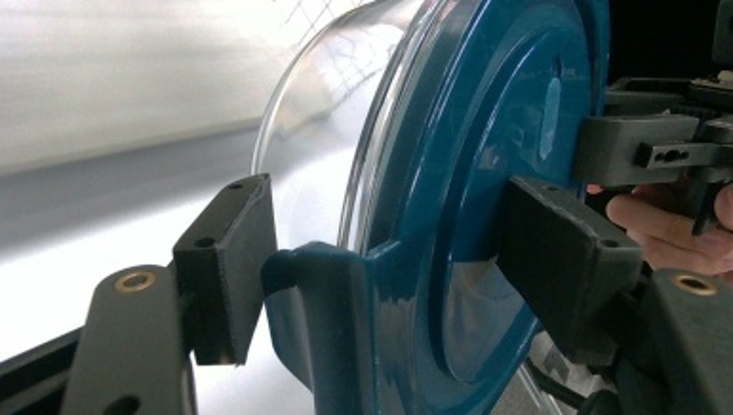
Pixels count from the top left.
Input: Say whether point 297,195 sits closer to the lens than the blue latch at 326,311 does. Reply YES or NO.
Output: NO
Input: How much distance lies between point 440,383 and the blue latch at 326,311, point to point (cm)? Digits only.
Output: 5.5
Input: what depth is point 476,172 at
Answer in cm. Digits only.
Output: 9.6
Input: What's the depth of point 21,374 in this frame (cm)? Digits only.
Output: 6.0
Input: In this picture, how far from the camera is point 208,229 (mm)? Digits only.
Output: 79
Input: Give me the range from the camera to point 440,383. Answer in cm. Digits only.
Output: 11.7
